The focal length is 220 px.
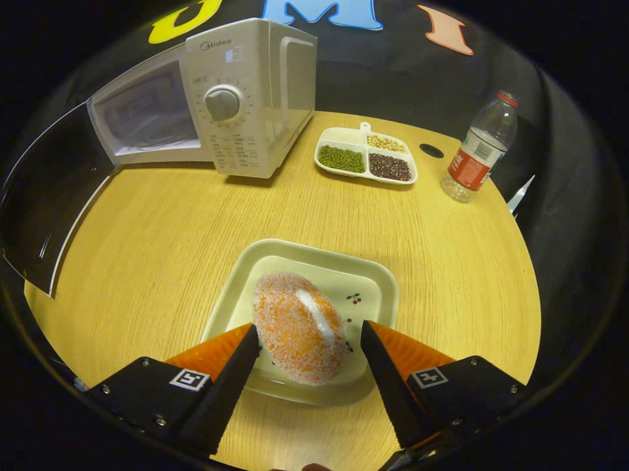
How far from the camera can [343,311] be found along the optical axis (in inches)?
6.92

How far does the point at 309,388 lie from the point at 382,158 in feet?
1.122

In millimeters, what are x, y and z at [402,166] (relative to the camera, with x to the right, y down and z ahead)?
(136, -121, 287)

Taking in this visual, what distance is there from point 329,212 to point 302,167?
4.00 inches

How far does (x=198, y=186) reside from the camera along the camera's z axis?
0.260 metres

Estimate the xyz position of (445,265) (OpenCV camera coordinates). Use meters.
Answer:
(0.151, 0.039, 0.206)

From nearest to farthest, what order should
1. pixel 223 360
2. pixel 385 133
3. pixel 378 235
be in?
1. pixel 223 360
2. pixel 378 235
3. pixel 385 133

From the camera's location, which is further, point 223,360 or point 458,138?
point 458,138

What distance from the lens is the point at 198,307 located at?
0.547ft

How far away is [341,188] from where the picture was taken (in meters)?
0.266

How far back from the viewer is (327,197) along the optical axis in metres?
0.255

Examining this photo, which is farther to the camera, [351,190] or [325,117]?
[325,117]

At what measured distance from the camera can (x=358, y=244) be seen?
8.59 inches

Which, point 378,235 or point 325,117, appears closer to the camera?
point 378,235

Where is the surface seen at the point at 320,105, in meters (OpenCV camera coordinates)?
(0.019, -0.394, 0.458)

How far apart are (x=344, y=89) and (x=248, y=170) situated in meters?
0.414

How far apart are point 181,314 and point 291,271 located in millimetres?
123

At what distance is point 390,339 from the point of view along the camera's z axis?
0.370 ft

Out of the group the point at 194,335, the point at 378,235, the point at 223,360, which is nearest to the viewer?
the point at 223,360

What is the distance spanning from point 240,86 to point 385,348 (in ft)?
0.837

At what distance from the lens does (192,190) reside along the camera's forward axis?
25.6 centimetres

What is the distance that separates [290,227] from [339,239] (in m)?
0.054

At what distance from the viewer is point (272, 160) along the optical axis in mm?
231
